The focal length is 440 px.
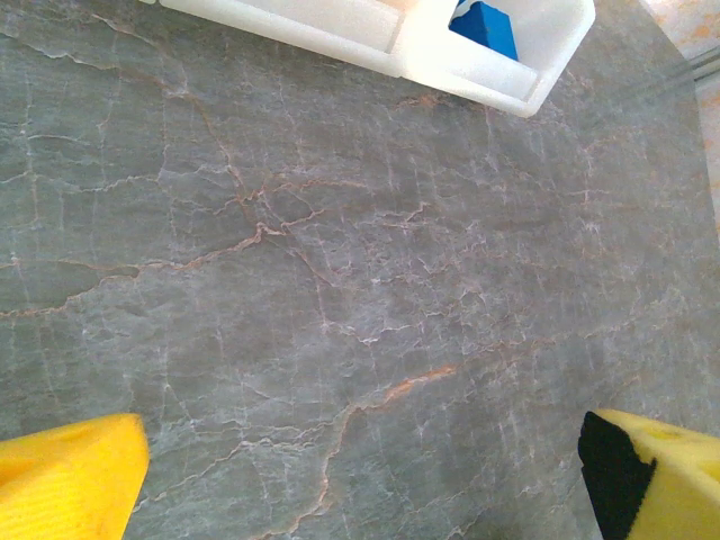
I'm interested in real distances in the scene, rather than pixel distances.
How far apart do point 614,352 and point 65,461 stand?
1.326 ft

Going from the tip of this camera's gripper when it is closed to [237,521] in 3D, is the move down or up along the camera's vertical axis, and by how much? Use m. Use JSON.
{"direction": "down", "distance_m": 0.062}

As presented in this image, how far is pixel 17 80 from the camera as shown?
152 mm

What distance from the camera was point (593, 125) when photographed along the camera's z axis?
1.395ft

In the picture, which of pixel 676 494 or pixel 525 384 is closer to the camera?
pixel 676 494

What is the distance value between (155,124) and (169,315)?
7.8cm

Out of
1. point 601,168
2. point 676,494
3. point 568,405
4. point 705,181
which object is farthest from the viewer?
point 705,181

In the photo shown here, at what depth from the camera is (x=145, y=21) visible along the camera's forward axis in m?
0.182

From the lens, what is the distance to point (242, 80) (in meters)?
0.205

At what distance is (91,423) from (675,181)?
25.73 inches

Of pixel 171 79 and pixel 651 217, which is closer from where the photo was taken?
pixel 171 79

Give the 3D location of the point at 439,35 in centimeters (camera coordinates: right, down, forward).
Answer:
(4.3, -11.9, 22.2)

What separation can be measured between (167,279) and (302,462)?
96 millimetres

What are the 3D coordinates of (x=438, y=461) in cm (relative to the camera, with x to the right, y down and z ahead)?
(4.5, 10.2, 23.5)

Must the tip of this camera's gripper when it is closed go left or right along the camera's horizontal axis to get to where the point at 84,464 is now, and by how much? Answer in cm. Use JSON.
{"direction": "left", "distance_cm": 4.8}

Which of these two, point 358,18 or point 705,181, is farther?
point 705,181

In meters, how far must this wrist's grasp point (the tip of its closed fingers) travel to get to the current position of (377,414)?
0.129

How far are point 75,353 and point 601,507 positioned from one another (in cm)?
15.7

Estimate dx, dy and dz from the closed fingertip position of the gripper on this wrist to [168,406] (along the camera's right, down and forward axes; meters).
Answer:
(-0.070, 0.015, 0.069)

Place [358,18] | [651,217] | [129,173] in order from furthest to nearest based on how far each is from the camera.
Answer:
[651,217] > [358,18] > [129,173]

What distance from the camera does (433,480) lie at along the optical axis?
0.758ft

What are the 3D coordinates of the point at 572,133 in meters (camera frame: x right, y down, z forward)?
(0.196, -0.124, 0.396)

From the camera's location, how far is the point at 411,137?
0.877 feet

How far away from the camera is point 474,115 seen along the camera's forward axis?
0.310 m

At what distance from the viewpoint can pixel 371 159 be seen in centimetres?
24.5

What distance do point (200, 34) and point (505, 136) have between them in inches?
8.87

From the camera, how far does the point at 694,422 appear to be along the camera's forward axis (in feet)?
1.460
